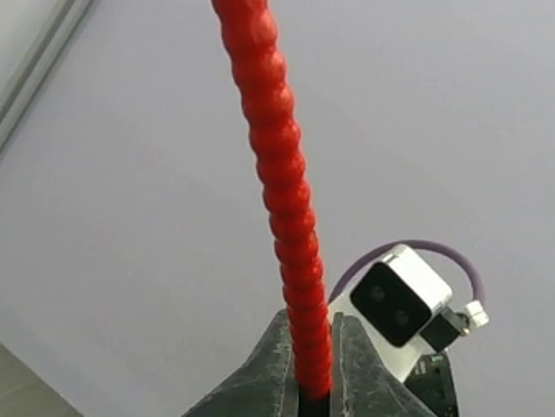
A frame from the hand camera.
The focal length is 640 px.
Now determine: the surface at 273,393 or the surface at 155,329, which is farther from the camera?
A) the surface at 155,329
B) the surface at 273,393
A
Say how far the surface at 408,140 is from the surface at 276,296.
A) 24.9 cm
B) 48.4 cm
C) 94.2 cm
A
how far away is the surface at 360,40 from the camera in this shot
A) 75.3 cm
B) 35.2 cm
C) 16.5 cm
A
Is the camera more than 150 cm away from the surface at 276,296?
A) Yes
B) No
B
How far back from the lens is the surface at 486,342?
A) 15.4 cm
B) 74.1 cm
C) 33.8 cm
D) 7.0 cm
B
